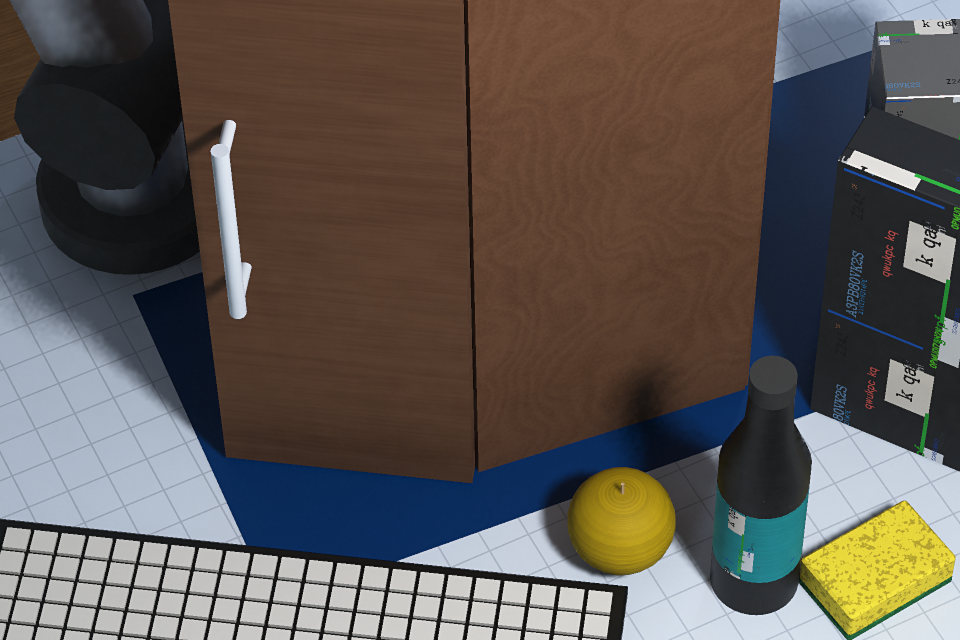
### The sponge near column 876, row 570 — depth? A rough figure will do.
2.2 metres

### How far apart are the bottle near column 761, row 497 and the spot at column 672, row 323 in real space, point to point? A rough figure will do.
0.2 metres

### Distance of the spot at column 831, row 595 relative to the spot at column 182, row 537? A rough figure will do.
0.4 metres

### If you measured straight from the spot at column 29, row 509 to the spot at column 881, row 525 with a ruler, what would you get? A rough figure will do.
0.6 metres

### Work out how far the bottle near column 761, row 497 is from the camera's viewpoint. A rough figure will do.
2.1 metres

### What's the camera depth reading for the spot at column 672, row 323? A rough figure will do.
2.3 metres

### What is the depth value of the spot at column 881, row 525? A rough figure will do.
2.3 metres

### What's the distance between the spot at column 203, row 290 and the sponge near column 876, row 570? A rough figure will do.
0.5 metres

